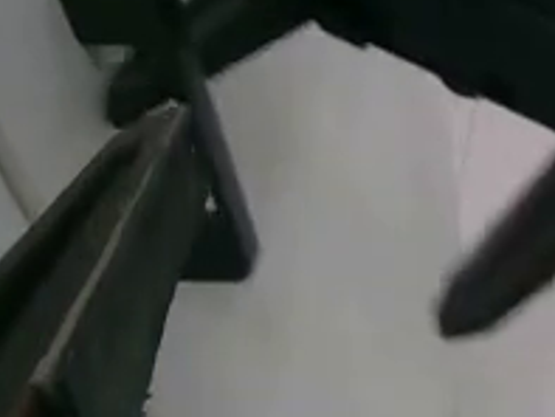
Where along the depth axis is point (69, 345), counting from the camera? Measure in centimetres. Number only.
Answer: 9.2
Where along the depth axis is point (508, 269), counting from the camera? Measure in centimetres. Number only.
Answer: 16.8
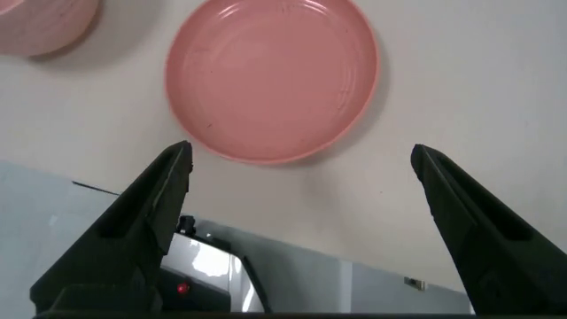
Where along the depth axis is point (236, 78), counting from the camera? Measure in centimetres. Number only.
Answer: 27.3
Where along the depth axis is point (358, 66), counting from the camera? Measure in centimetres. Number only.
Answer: 24.7
